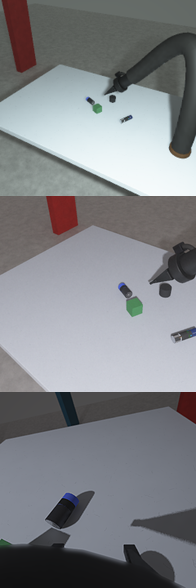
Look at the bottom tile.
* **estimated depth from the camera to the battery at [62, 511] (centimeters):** 17.6
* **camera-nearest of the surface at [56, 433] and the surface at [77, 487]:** surface at [77, 487]
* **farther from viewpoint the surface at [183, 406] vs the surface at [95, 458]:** surface at [183, 406]
